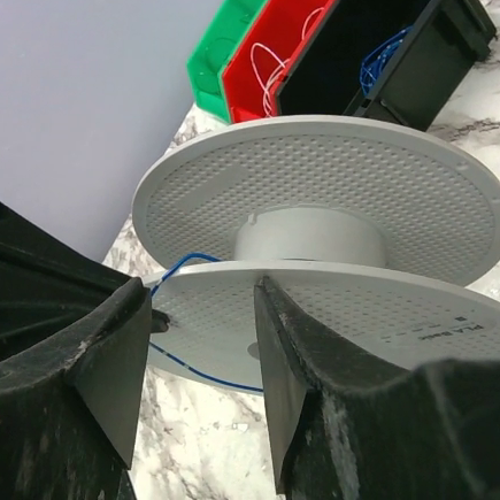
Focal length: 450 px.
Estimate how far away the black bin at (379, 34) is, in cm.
39.8
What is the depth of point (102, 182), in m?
0.775
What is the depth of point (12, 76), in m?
0.661
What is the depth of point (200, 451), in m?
0.427
